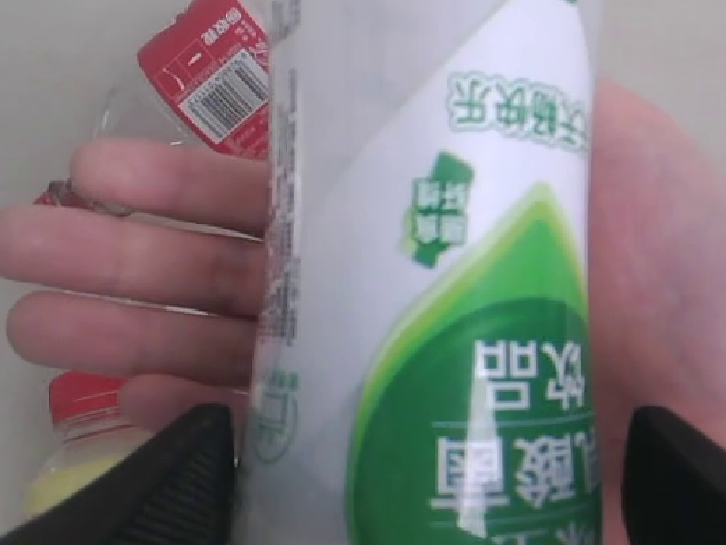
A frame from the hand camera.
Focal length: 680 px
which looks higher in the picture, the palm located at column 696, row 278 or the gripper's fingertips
the palm located at column 696, row 278
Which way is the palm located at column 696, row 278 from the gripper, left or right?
right
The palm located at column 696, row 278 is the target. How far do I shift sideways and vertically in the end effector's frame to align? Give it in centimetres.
5.2 centimetres right, 2.3 centimetres up
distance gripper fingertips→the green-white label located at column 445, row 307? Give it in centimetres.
4.0 centimetres
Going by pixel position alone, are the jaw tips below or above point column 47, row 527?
above
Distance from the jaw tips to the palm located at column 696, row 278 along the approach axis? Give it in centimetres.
2.5 centimetres
